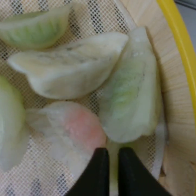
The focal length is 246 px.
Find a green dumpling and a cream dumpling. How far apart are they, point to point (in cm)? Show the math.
Green dumpling: at (129, 95), depth: about 11.9 cm
Cream dumpling: at (69, 73), depth: about 11.1 cm
Difference across the image: about 3.0 cm
Depth difference = 11.9 - 11.1 = 0.8 cm
Distance = sqrt(difference across the image^2 + depth difference^2) = sqrt(3.0^2 + 0.8^2) = 3.1 cm
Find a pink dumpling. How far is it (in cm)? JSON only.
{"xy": [78, 128], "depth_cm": 12.2}
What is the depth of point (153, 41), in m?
0.119
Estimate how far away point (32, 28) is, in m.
0.116
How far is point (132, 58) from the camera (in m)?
0.122
